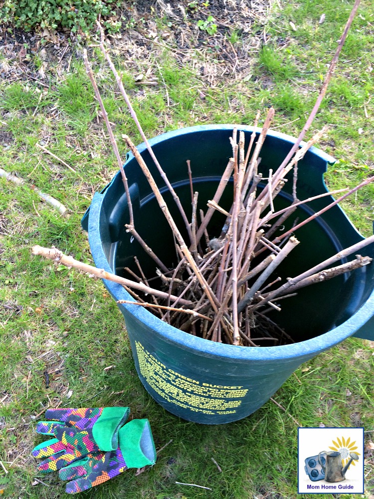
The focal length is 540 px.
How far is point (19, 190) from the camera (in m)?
1.496
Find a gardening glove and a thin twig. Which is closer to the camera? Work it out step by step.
Gardening glove: pixel (78, 434), depth ≈ 119.1 cm
Thin twig: pixel (139, 127), depth ≈ 91.5 cm
Comparison: 91.5 < 119.1
Closer: thin twig
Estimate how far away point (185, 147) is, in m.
1.032
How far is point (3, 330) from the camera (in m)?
1.325
